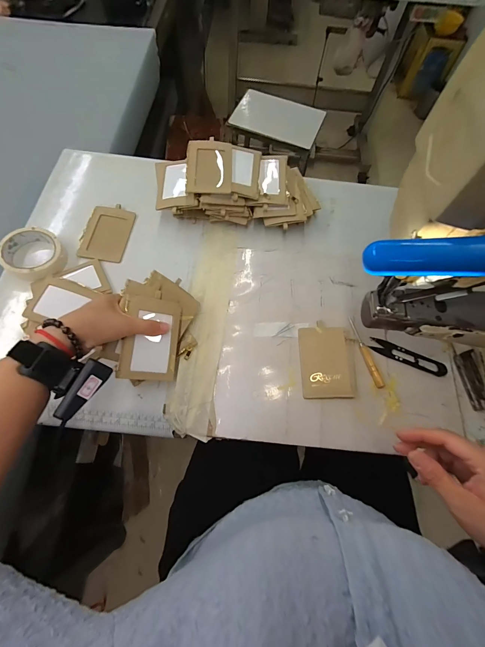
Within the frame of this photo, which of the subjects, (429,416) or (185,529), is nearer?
(429,416)

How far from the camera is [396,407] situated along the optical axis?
440 millimetres

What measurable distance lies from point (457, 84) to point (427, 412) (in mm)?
415

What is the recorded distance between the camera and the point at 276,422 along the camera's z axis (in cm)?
42.4

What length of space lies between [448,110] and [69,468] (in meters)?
0.959

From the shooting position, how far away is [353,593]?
0.226m

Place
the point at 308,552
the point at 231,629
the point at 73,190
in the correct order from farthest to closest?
the point at 73,190 > the point at 308,552 > the point at 231,629

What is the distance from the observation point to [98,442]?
75.6 centimetres

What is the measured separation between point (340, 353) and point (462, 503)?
22.4 cm

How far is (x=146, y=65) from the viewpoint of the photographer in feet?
2.614

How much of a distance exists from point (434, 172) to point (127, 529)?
1.210 metres

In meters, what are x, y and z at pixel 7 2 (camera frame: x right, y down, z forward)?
(-0.679, -0.926, 0.850)

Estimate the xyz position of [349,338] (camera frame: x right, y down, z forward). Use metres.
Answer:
(0.172, 0.024, 0.471)

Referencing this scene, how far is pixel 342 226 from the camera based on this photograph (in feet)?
1.810

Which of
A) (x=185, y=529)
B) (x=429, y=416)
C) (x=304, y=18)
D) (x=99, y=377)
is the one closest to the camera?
(x=99, y=377)

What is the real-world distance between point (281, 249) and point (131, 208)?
0.946ft

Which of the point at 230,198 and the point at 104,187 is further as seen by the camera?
the point at 104,187

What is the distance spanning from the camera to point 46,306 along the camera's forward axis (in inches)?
17.21

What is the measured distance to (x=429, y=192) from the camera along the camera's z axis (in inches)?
7.39

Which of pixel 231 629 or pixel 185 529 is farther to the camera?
pixel 185 529

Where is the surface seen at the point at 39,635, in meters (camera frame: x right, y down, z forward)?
(-0.142, 0.217, 0.205)

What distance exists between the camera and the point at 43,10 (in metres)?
0.869

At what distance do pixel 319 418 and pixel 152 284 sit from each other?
31.0cm
